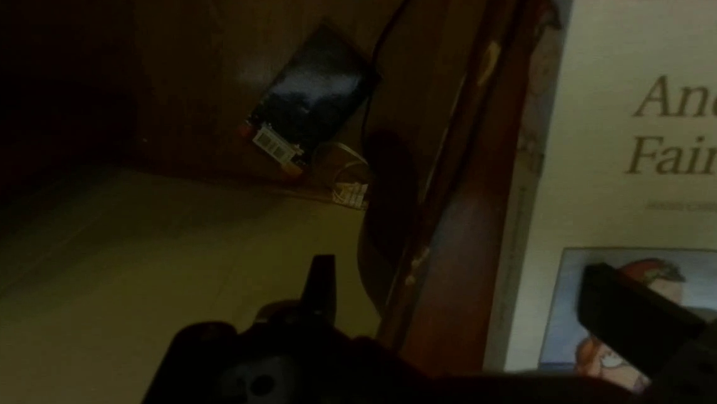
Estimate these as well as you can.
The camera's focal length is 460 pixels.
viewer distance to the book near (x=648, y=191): 13.5 cm
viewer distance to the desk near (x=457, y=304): 18.0 cm
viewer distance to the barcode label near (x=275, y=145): 67.3 cm
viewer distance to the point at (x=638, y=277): 14.7 cm
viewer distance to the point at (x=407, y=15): 62.3 cm
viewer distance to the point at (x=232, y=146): 69.1 cm
